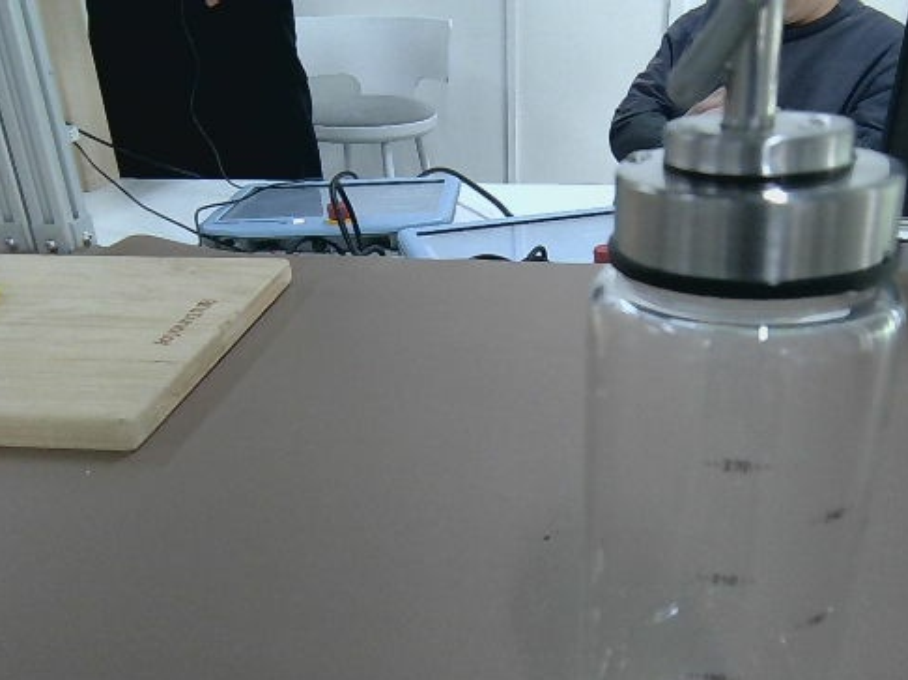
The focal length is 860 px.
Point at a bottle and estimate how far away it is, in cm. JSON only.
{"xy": [746, 307], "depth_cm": 14.8}
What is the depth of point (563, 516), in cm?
35.0
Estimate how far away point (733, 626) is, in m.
0.174
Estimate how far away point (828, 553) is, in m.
0.168
